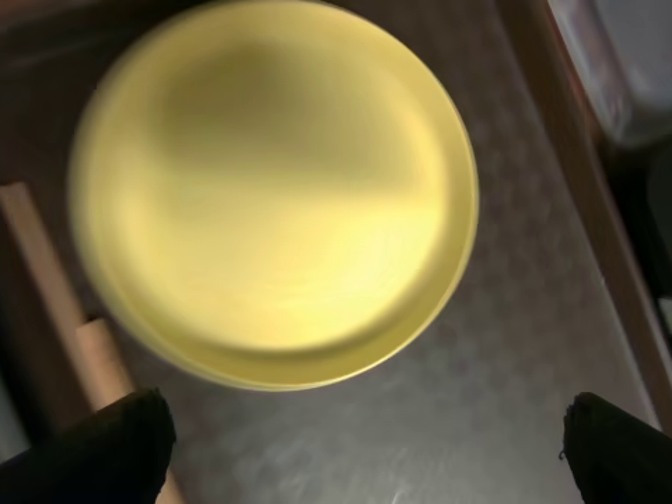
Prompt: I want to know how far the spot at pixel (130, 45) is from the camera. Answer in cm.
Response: 23.1

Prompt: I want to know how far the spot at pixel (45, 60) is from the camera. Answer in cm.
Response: 22.7

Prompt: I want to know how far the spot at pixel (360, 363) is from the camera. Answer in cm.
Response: 23.2

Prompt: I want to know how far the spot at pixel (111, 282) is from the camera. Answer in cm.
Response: 22.0

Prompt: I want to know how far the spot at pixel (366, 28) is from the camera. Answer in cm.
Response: 22.9

